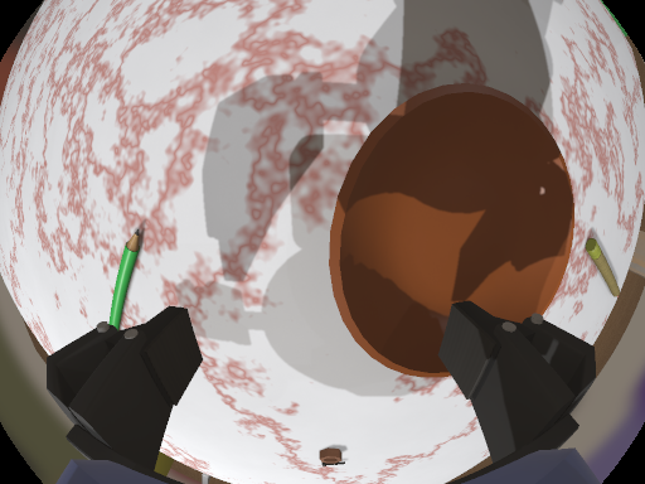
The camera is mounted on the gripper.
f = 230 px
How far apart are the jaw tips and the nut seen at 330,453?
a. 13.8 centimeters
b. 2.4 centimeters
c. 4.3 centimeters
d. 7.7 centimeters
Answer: a. 13.8 centimeters
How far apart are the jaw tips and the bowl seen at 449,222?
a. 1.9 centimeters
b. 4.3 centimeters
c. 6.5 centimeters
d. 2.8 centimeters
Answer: c. 6.5 centimeters
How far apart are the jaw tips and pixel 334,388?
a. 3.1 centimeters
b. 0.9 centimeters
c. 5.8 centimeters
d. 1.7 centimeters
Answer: c. 5.8 centimeters
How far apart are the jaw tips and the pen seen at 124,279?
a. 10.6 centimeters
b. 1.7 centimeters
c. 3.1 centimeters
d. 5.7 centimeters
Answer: a. 10.6 centimeters
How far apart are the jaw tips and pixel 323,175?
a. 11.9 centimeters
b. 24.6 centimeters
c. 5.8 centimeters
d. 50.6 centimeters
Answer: c. 5.8 centimeters
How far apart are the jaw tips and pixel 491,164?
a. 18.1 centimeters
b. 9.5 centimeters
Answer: b. 9.5 centimeters
